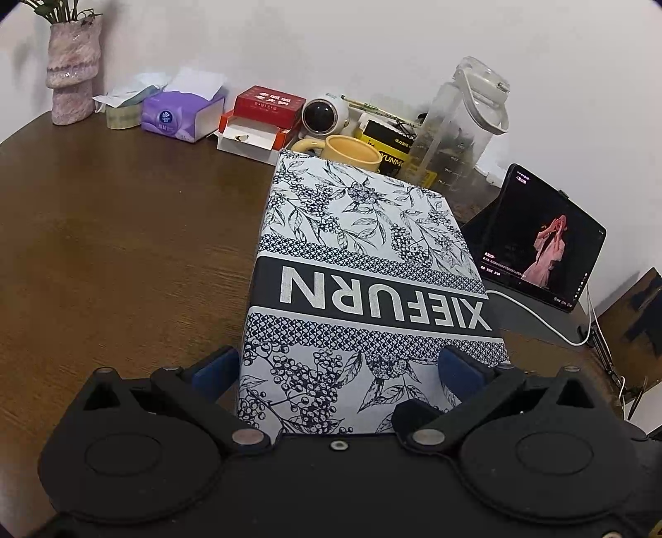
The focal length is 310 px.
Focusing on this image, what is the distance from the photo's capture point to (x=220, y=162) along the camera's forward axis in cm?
34.3

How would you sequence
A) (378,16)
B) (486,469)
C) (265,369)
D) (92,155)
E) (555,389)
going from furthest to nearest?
(378,16), (92,155), (265,369), (555,389), (486,469)

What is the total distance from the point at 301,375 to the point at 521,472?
0.283ft

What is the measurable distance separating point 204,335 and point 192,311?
0.022 meters

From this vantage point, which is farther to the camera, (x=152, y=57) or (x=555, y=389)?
(x=152, y=57)

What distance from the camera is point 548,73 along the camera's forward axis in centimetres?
37.9

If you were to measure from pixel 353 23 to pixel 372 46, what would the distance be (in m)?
0.054

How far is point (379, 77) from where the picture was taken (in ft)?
1.482

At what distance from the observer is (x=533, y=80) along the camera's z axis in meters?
0.400

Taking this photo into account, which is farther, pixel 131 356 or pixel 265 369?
pixel 131 356

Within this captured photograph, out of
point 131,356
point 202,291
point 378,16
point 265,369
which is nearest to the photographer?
point 265,369

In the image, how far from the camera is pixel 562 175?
0.507 m

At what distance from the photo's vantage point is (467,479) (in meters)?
0.045

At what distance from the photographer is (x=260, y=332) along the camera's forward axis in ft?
0.383

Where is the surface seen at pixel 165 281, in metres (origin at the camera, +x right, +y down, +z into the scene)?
(-0.132, 0.006, 0.209)

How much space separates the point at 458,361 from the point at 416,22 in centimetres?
52.4

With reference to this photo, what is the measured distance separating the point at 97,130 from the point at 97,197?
0.634 ft

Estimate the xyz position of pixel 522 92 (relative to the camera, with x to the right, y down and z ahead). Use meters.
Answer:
(0.340, -0.332, 0.423)

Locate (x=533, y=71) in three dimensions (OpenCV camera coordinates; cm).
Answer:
(35.5, -36.7, 38.8)

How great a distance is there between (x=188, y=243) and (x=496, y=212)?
397 millimetres

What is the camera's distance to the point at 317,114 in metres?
0.418

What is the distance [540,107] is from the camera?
0.431 metres

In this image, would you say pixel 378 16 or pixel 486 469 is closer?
pixel 486 469
